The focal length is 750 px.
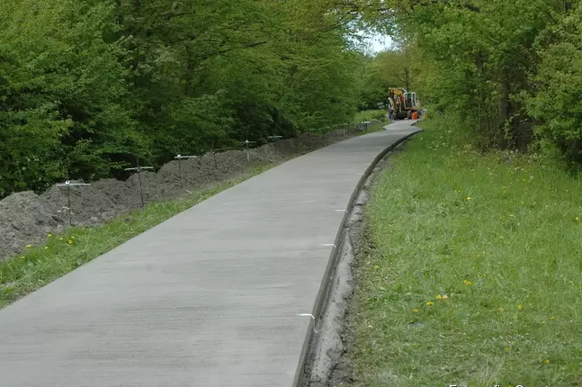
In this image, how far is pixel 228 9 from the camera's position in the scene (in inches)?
846

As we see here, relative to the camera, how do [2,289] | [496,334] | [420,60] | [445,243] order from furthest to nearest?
1. [420,60]
2. [445,243]
3. [2,289]
4. [496,334]

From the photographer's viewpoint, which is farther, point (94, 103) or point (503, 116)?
point (503, 116)

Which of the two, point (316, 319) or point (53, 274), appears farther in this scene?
point (53, 274)

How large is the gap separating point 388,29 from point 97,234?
24530 mm

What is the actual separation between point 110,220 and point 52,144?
90.3 inches

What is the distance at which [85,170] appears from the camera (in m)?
15.3

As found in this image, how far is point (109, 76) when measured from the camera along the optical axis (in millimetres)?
15765

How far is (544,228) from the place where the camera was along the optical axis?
9.50 meters

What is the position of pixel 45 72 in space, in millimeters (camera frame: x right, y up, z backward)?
(-4789, 2360, -14743)

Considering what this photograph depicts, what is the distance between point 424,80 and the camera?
113 feet

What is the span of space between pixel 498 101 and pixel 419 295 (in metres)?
15.7

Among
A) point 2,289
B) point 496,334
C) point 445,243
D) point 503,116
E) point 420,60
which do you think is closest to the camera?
point 496,334

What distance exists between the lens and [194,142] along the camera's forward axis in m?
22.0

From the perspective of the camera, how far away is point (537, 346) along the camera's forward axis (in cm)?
535

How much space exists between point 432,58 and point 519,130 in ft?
18.7

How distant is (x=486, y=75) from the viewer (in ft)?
68.7

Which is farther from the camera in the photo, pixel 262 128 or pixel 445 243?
pixel 262 128

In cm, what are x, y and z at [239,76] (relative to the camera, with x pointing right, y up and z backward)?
(-164, 372, -2411)

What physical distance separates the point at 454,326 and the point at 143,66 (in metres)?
13.7

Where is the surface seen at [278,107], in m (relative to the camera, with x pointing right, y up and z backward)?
(-0.49, 3.37, -29.61)

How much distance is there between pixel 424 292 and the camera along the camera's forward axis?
6.88 meters

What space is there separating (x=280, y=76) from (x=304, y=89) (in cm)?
558
